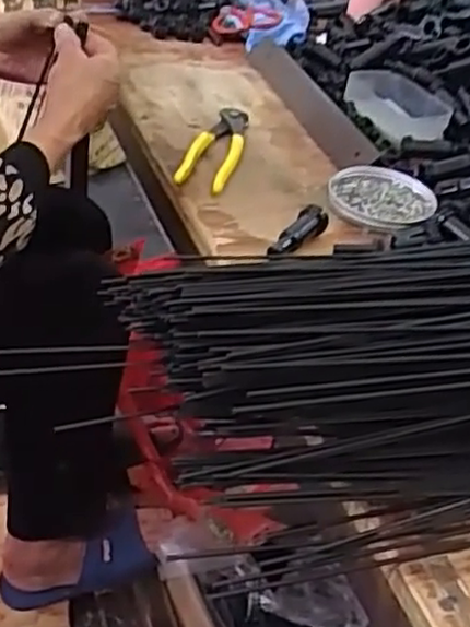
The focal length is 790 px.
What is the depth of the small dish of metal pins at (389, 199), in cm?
69.6
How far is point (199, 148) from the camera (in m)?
0.755
